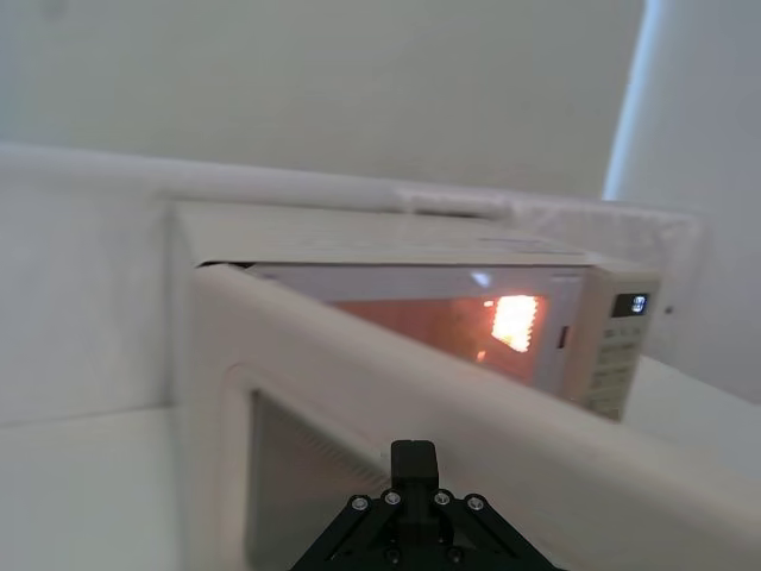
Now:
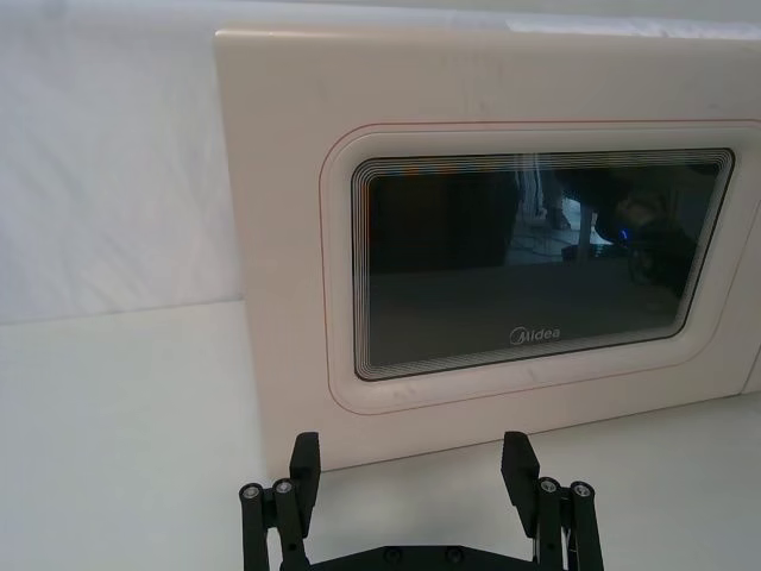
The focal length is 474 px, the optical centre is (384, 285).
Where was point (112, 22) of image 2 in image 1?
[61, 173]
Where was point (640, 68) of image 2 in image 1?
[474, 290]
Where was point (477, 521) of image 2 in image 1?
out of view
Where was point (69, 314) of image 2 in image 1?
out of view
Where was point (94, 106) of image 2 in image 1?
[30, 240]
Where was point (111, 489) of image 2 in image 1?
out of view
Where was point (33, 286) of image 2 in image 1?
out of view
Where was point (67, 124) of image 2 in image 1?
out of view
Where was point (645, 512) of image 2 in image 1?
out of view
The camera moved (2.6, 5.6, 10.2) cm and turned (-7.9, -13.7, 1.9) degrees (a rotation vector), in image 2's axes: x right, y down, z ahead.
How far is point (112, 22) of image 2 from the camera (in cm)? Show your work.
In image 1: (61, 173)
Lens distortion: small
With the camera's turn undone = (61, 173) rotated by (7.9, 13.7, -1.9) degrees = (193, 128)
Parallax in y = 128 - 22 = 106 px
Pixels from centre = 128 - 285 = -157 px
Depth = (focal length · move down - pixels from centre · move ahead) / parallax = (474 · 5.6 - (-157) · 10.2) / 106 = (2654.4 - (-1601.4)) / 106 = 4255.8 / 106 = 40.1 cm
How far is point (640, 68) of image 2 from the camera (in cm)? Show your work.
In image 1: (474, 290)
Lens distortion: small
With the camera's turn undone = (474, 290) rotated by (7.9, 13.7, -1.9) degrees = (600, 216)
Parallax in y = 216 - 68 = 148 px
Pixels from centre = 216 - 285 = -69 px
Depth = (focal length · move down - pixels from centre · move ahead) / parallax = (474 · 5.6 - (-69) · 10.2) / 148 = (2654.4 - (-703.8)) / 148 = 3358.2 / 148 = 22.7 cm
